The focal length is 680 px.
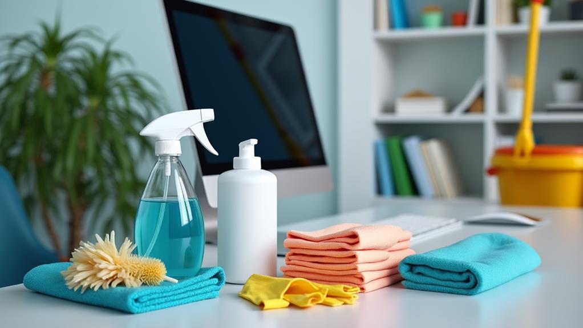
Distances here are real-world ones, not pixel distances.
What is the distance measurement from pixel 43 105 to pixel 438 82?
1.91 meters

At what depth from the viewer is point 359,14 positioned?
3.35 m

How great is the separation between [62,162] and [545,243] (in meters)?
1.83

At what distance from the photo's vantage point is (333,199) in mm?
3545

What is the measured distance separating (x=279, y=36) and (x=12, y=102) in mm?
1426

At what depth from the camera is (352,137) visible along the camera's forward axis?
3385 millimetres

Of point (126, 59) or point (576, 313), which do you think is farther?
point (126, 59)

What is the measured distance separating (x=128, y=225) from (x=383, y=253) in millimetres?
2052

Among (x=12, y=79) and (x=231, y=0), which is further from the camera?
(x=231, y=0)

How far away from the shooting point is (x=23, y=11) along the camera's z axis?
9.72ft

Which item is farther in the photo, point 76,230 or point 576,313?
point 76,230

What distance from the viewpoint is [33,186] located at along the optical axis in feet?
9.11

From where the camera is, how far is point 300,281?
0.79m

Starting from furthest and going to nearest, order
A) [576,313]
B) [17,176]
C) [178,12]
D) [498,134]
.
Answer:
[498,134] > [17,176] > [178,12] > [576,313]

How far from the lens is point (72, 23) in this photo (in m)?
3.00

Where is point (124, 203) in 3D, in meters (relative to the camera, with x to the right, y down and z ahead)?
(-0.64, 0.15, 2.62)

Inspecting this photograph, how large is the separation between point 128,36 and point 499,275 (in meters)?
2.50

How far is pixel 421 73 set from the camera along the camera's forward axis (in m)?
3.49

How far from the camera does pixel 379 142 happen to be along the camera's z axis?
3.33 meters

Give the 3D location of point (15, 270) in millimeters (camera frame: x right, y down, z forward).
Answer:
(-572, 219, 1414)

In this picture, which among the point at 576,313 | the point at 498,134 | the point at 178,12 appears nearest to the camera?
the point at 576,313

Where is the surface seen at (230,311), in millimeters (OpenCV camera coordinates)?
(-66, 159, 737)

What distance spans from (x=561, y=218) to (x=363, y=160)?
170cm
